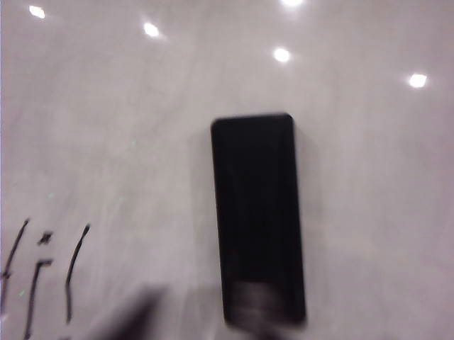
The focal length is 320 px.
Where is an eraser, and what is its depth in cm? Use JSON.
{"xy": [259, 216], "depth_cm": 20.7}
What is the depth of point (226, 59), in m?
0.218
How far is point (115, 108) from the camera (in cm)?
23.3
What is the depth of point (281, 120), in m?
0.204
